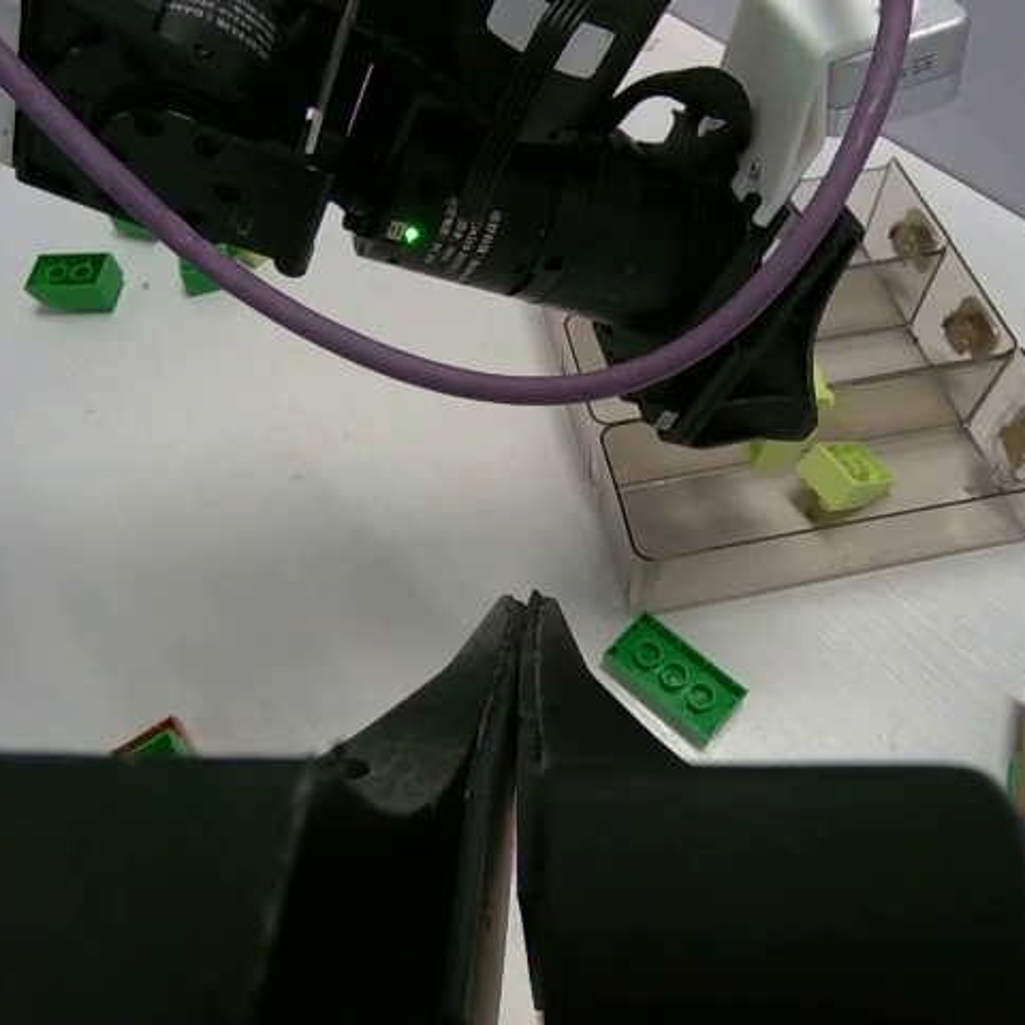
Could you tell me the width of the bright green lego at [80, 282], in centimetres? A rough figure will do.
6 centimetres.
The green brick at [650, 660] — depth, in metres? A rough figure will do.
0.41 metres.
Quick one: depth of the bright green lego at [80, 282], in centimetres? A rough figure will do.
53 centimetres.
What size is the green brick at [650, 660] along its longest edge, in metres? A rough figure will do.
0.06 metres.
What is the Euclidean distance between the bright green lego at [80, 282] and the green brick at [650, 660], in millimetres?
431 millimetres.
